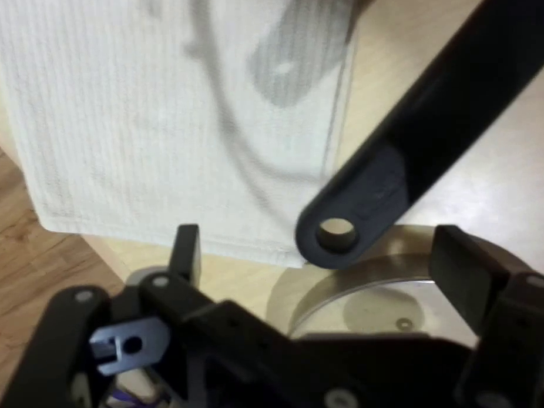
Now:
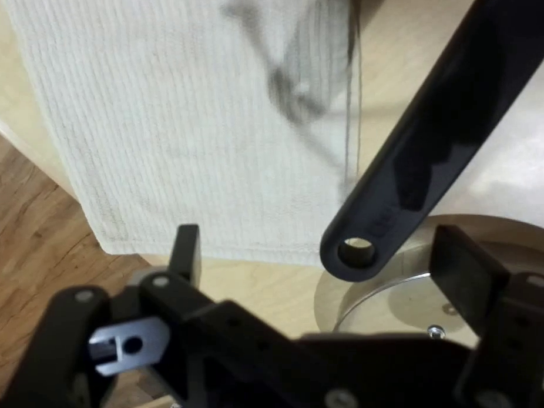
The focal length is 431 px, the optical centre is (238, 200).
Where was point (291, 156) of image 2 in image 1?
[269, 143]
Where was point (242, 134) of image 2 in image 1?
[221, 113]
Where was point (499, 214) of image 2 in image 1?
[465, 229]
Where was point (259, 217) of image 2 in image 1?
[224, 206]
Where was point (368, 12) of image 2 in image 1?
[372, 0]
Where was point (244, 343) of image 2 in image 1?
on the gripper
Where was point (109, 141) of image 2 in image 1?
[69, 101]
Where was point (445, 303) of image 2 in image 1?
[399, 316]
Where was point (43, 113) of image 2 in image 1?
out of view
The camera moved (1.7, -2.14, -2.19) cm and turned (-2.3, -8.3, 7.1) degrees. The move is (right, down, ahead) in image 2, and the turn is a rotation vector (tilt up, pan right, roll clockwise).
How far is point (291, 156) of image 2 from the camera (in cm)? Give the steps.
Same point in image 1: (269, 143)
Lens distortion: small
With the camera's turn undone = (269, 143) rotated by (2.3, 8.3, -7.1) degrees = (324, 117)
Disparity in y = 117 − 156 = -39 px
Pixels from centre = 117 − 200 = -83 px
Depth = (focal length × move down − pixels from centre × move ahead) ÷ disparity = (431 × (-2.14) − (-83) × (-2.19)) ÷ (-39) = (-922.34 − 181.77) ÷ (-39) = -1104.11 ÷ (-39) = 28.3 cm
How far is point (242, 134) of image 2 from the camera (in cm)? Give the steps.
Same point in image 1: (221, 113)
Lens distortion: small
With the camera's turn undone = (221, 113) rotated by (2.3, 8.3, -7.1) degrees = (272, 93)
Disparity in y = 93 − 134 = -41 px
Pixels from centre = 93 − 200 = -107 px
Depth = (focal length × move down − pixels from centre × move ahead) ÷ disparity = (431 × (-2.14) − (-107) × (-2.19)) ÷ (-41) = (-922.34 − 234.33) ÷ (-41) = -1156.67 ÷ (-41) = 28.2 cm
